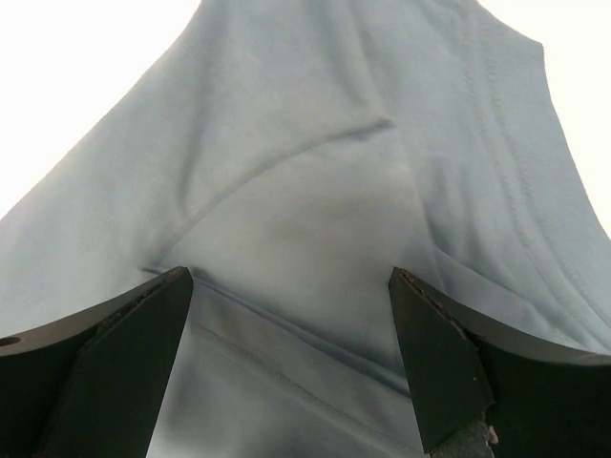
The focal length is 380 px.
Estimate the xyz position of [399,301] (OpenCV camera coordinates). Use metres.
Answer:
(0.034, 0.025, 0.138)

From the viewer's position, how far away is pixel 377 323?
15.0 centimetres

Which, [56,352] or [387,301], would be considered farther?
[387,301]

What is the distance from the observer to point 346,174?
14.9 cm

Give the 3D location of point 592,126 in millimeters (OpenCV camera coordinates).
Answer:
(107, -41, 138)

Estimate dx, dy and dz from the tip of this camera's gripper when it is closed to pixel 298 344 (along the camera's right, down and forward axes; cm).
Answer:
(0.3, 2.8, 0.3)

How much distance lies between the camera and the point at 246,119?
152 mm

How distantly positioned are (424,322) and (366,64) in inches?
3.98

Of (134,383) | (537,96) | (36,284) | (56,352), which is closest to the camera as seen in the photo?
(56,352)

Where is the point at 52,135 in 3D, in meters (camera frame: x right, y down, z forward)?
(-0.121, -0.047, 0.176)

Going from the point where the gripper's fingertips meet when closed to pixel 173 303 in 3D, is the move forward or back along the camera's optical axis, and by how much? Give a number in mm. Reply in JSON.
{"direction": "back", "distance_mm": 20}

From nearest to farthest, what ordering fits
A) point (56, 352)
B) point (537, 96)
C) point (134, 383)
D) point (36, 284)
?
1. point (56, 352)
2. point (134, 383)
3. point (537, 96)
4. point (36, 284)

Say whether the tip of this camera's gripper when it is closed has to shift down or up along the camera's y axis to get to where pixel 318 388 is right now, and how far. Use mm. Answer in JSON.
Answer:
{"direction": "down", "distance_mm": 45}

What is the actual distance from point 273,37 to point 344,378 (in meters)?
0.14

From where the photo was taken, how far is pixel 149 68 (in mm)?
165

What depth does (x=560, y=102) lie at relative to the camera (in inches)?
5.49

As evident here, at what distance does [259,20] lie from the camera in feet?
0.50

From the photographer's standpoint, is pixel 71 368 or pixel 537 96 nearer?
pixel 71 368

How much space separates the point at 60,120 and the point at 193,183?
0.257ft

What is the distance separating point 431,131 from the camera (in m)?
0.14

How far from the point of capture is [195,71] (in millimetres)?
156

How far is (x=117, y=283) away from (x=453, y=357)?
0.14 metres

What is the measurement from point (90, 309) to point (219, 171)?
77 millimetres

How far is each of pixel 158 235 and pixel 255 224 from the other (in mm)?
43

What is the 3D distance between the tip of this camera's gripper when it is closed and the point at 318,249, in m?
0.02

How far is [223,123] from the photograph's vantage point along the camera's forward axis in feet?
0.51

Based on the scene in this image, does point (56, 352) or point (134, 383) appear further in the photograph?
point (134, 383)
